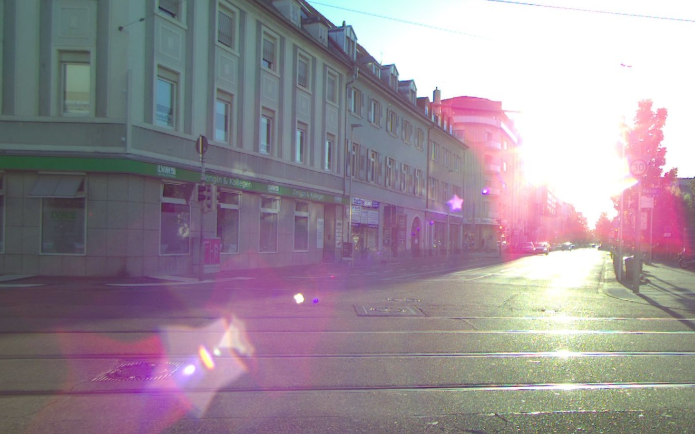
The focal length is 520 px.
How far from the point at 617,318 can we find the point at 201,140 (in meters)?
13.8

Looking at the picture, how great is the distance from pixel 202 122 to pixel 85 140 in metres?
4.41

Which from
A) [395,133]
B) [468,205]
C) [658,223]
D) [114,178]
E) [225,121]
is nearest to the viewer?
[114,178]

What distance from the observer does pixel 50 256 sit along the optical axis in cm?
1751

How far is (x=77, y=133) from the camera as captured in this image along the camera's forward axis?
1763 cm

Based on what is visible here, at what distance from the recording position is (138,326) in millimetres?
7606

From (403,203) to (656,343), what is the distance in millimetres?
33822

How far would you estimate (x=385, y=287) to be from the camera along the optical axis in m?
13.9

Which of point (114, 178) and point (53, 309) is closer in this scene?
point (53, 309)

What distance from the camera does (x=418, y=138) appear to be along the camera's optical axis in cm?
4337

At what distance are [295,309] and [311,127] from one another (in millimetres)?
19513

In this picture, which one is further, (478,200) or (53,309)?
(478,200)

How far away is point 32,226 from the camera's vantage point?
57.7ft

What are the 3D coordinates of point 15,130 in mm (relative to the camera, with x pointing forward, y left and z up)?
(17718, 10526, 2608)

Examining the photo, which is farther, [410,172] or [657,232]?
[657,232]

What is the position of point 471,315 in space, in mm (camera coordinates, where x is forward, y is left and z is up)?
(8724, -2151, -1637)

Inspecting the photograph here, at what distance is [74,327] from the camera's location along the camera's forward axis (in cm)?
736

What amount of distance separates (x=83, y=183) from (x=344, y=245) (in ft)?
41.9

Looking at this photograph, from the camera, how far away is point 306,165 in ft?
90.3

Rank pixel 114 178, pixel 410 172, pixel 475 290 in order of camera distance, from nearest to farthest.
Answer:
pixel 475 290, pixel 114 178, pixel 410 172

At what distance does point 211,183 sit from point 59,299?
25.9ft

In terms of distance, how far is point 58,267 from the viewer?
1753cm

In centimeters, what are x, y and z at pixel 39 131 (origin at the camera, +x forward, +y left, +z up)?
(1768, 978, 260)
